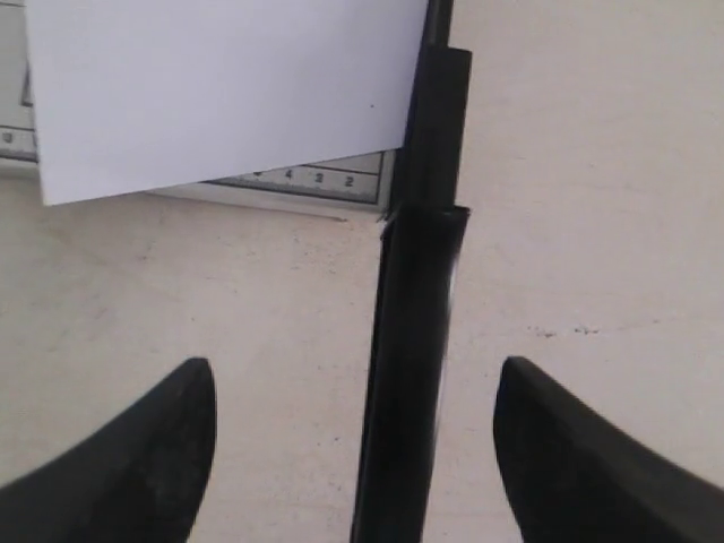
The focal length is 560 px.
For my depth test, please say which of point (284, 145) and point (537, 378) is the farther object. point (284, 145)
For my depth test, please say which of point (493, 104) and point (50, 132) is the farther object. point (493, 104)
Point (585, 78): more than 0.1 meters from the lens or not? Yep.
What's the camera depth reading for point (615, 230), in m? 0.228
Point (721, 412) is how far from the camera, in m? 0.224
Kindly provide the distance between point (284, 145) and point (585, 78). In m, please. 0.132
